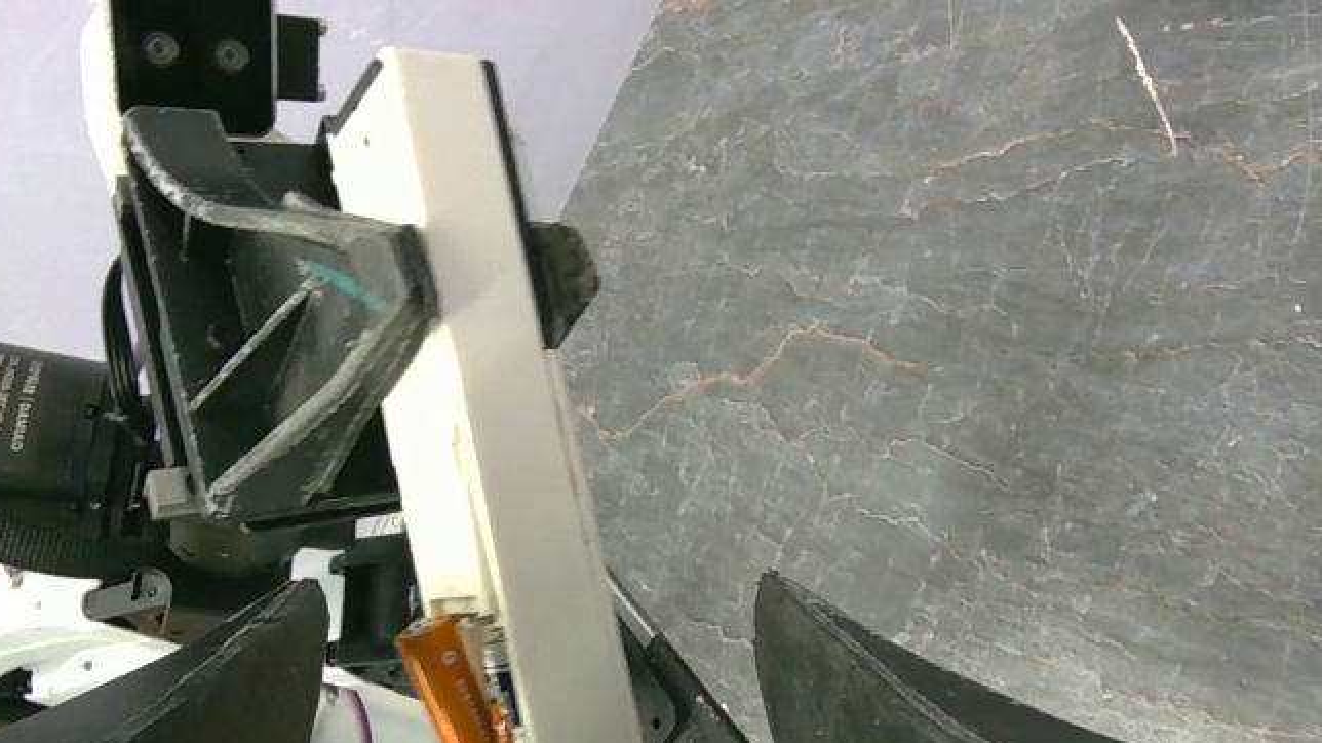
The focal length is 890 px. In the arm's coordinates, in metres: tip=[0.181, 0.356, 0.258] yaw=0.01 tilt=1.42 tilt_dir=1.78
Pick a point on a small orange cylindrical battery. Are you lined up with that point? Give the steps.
Small orange cylindrical battery: pixel (432, 645)
Going straight down, the gripper lands at: (537, 597)
Offset right in the image ≈ -0.014 m
Offset up in the image ≈ -0.007 m
Image right, in the arm's axes = (cos(yaw), sin(yaw)) = (cos(0.01), sin(0.01)) = (1.000, 0.010)
Image up, in the arm's axes = (-sin(yaw), cos(yaw)) = (-0.010, 1.000)
Move = offset right * image right + offset up * image up = -0.014 * (1.000, 0.010) + (-0.007) * (-0.010, 1.000) = (-0.014, -0.007) m
Target = tip + move = (0.181, 0.356) + (-0.014, -0.007) = (0.167, 0.349) m
Distance to move = sqrt((-0.014)^2 + (-0.007)^2) = 0.016 m
Lined up (within 0.02 m)? 0.016 < 0.02, so yes
